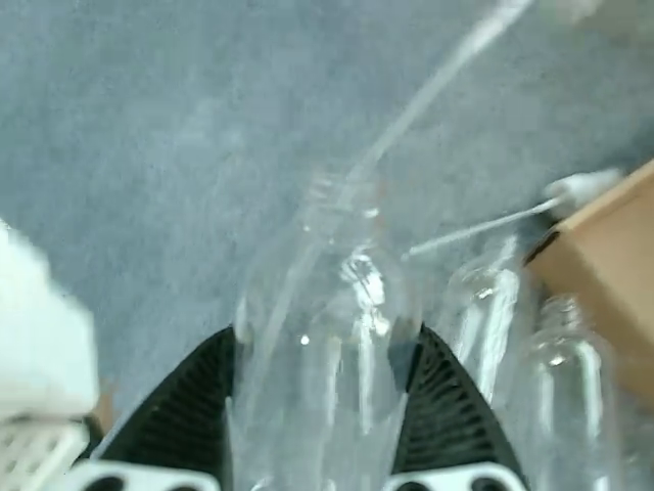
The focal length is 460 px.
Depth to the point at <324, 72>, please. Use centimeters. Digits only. 30.5
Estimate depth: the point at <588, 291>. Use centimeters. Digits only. 21.8
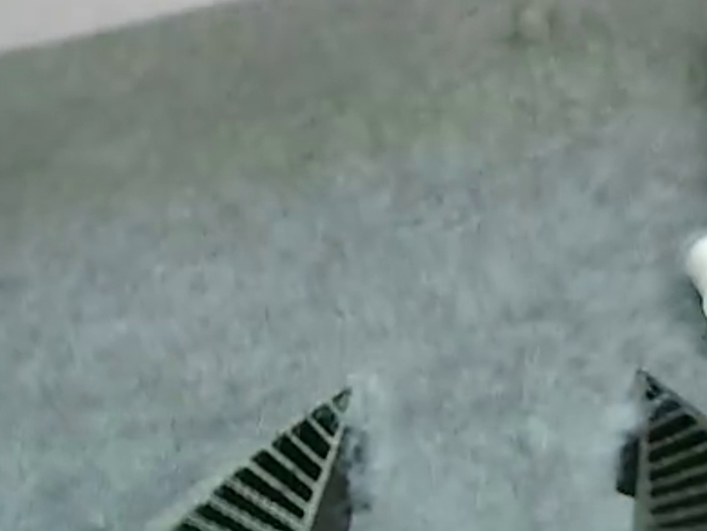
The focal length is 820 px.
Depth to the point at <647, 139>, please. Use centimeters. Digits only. 31.4
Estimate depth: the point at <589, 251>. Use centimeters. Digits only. 28.9
